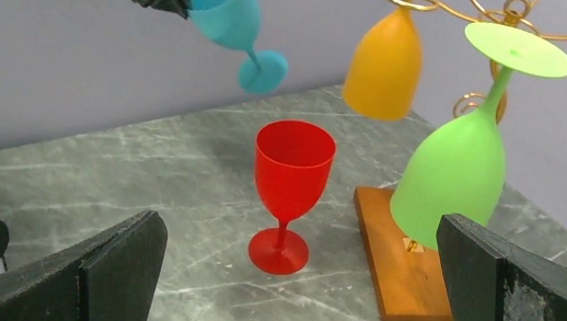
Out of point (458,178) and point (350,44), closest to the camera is point (458,178).
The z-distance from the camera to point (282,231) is 22.2 inches.
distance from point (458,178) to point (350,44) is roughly 25.3 inches
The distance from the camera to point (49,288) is 3.6 inches.
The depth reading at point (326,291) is 21.6 inches.
